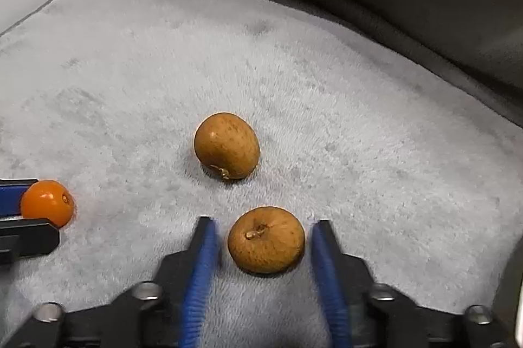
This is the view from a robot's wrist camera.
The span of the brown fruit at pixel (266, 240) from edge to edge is 1.1 in.
